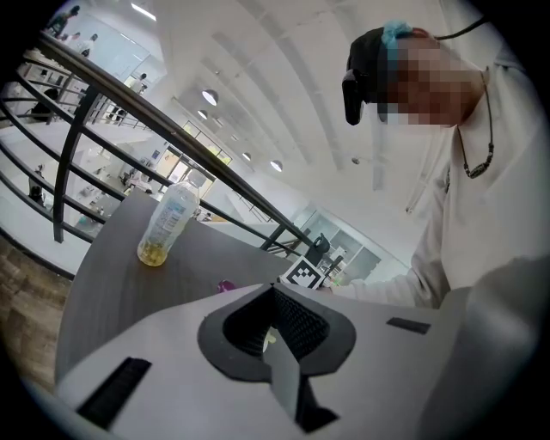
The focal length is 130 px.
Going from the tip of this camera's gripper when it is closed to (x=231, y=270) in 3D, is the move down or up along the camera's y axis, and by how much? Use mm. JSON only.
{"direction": "down", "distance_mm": 127}

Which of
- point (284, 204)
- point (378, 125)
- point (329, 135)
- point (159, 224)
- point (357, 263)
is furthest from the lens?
point (284, 204)

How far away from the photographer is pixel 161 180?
0.467m

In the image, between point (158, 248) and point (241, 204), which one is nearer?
point (158, 248)

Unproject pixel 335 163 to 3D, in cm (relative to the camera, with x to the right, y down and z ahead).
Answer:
(216.5, -201.1, 412.5)

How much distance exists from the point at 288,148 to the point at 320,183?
7.161 ft

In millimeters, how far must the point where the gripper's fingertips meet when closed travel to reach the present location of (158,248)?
248

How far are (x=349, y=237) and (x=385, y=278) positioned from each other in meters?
2.214

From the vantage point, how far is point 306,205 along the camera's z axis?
5.156m

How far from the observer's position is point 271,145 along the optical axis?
597.4cm

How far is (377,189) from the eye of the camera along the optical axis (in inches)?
134.89

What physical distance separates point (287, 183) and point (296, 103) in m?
3.547

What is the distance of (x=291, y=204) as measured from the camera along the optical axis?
5.591 metres

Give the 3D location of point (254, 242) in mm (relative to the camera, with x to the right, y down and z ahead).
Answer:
(-496, 571, 3284)

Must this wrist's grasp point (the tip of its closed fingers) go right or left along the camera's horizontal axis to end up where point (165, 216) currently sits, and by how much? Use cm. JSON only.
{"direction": "left", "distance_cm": 19.0}

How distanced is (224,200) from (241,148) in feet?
11.443

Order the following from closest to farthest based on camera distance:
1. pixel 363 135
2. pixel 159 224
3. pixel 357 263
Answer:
1. pixel 159 224
2. pixel 363 135
3. pixel 357 263

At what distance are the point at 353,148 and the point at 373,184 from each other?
3.905 ft

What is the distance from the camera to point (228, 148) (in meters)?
7.084

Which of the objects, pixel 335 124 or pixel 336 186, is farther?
pixel 336 186

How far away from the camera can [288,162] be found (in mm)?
6698

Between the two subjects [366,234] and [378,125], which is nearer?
[378,125]

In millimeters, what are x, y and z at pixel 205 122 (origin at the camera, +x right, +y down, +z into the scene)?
(-3534, -5094, 5334)

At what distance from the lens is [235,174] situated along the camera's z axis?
25.17 inches

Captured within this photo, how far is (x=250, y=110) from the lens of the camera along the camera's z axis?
13.844 feet

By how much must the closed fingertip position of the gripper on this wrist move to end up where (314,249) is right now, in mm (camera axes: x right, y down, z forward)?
(401, 245, 1173)

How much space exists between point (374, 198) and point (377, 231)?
1.114m
